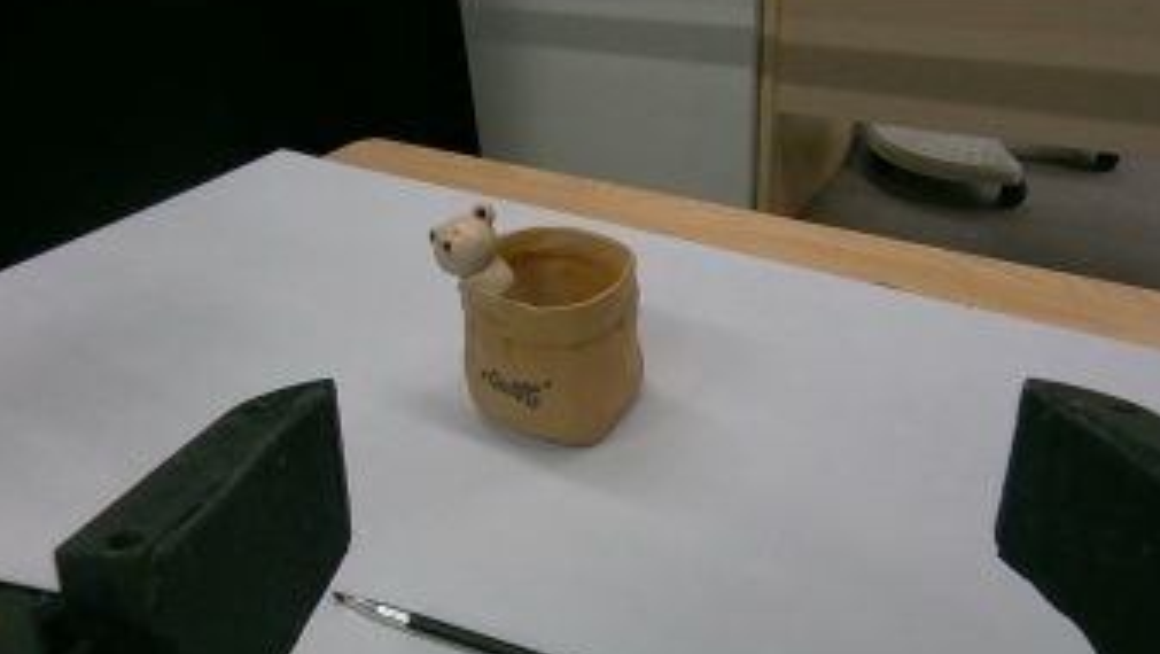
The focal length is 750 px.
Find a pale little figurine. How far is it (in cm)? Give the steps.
Position in the image: (466, 242)
Endpoints: (458, 217), (480, 286)
Apparent size = √((480 − 458)² + (286 − 217)²) = 72 px
Actual size ≈ 2.9 cm
Depth = focal length × actual size / apparent size = 750 × 2.9 / 72 = 30.2 cm
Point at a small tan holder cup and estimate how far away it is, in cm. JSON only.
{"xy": [552, 345], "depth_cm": 30.9}
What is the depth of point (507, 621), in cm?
27.3
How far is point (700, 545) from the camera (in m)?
0.29
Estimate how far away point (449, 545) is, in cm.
30.3
